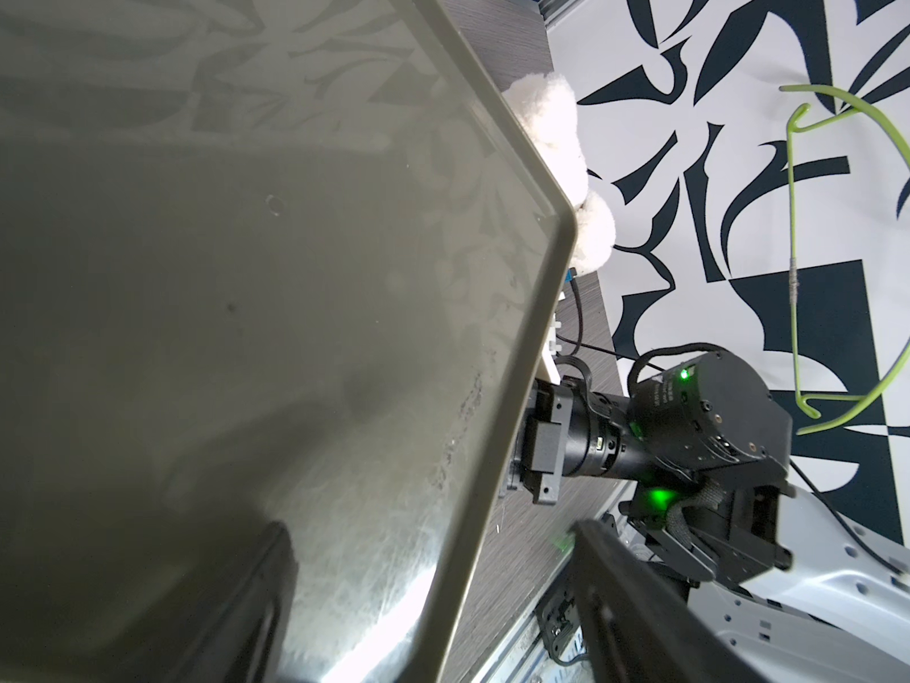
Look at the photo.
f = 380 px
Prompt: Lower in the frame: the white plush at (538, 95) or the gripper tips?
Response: The gripper tips

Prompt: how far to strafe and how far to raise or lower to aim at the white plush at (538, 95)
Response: Right: 11.2 centimetres, up: 11.0 centimetres

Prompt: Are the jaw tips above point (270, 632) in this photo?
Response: Yes

